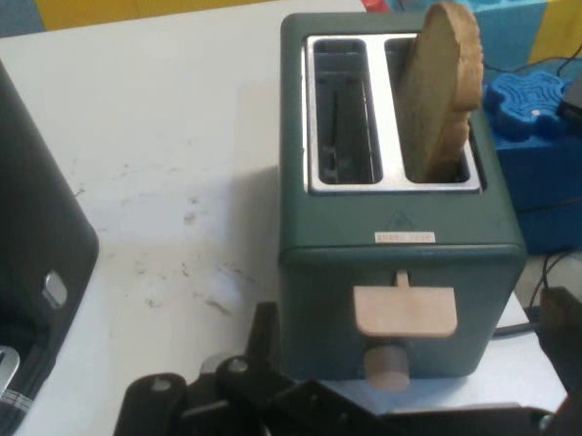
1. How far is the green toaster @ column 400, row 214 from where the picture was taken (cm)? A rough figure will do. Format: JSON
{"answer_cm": 31}
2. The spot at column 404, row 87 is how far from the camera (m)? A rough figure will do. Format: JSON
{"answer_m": 0.41}
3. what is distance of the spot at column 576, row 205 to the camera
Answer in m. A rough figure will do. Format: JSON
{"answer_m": 0.97}
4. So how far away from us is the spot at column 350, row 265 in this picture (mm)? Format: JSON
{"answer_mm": 296}
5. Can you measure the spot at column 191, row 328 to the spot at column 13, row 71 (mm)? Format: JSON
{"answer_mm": 374}
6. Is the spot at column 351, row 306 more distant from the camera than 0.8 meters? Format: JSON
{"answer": false}
